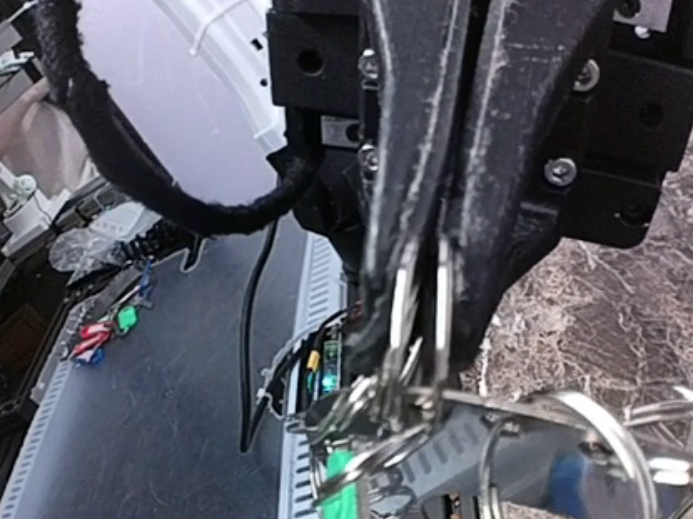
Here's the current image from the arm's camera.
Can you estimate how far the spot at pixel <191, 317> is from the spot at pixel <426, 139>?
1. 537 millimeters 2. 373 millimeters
1.

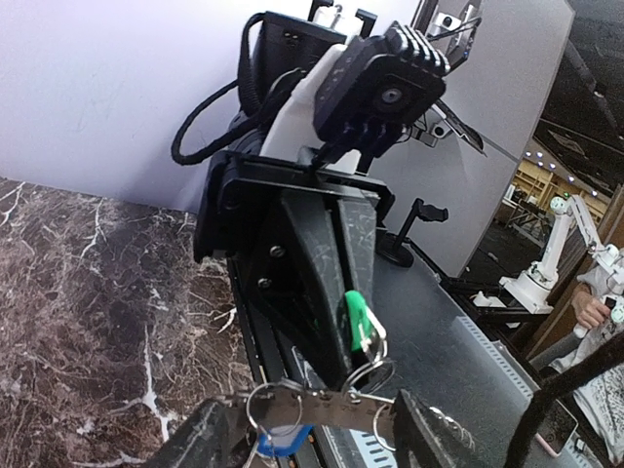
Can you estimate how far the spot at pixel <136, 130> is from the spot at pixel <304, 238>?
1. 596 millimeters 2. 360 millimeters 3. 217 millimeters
1.

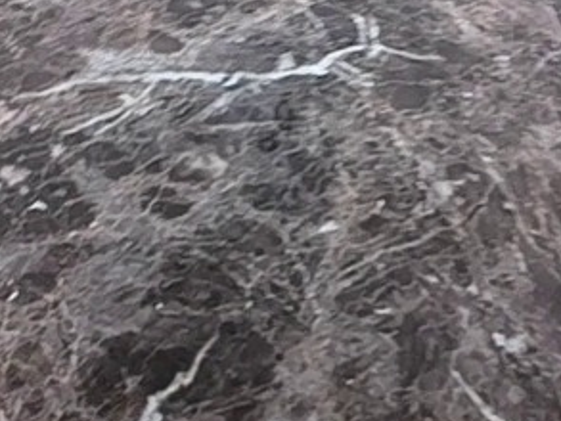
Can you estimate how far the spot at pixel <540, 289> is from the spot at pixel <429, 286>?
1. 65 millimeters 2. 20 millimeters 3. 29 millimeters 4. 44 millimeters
1.

